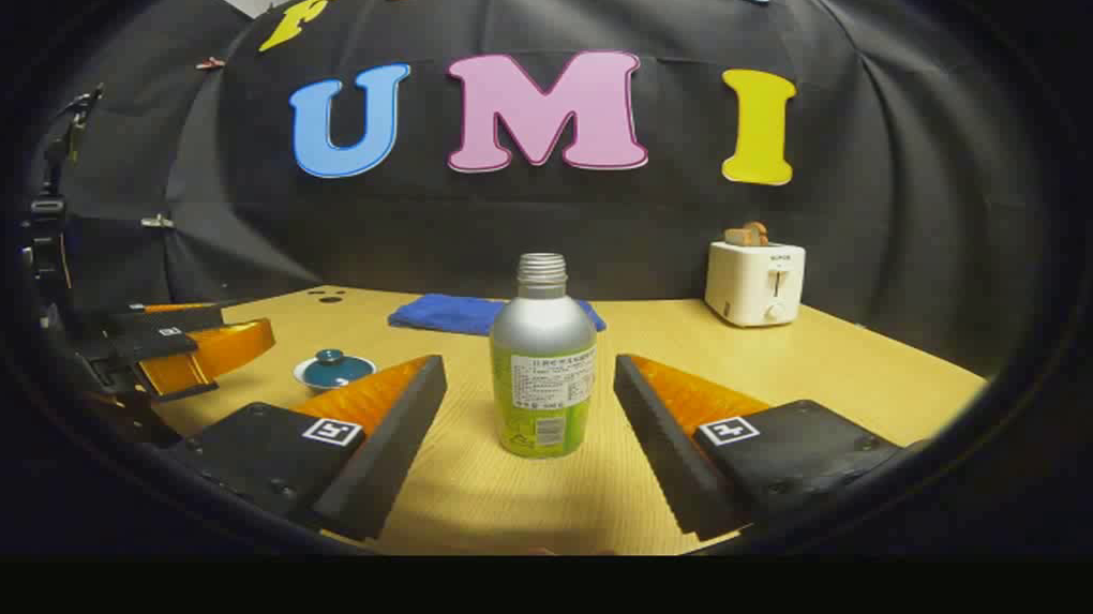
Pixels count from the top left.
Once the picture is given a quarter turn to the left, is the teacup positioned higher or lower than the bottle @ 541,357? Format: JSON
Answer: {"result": "lower"}
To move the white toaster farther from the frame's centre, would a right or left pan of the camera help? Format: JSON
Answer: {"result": "left"}
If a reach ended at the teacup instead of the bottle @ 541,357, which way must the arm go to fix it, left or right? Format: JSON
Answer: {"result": "right"}
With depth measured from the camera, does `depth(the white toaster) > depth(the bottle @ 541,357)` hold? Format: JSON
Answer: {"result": "yes"}
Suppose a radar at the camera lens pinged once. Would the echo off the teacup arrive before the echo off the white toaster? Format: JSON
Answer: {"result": "yes"}
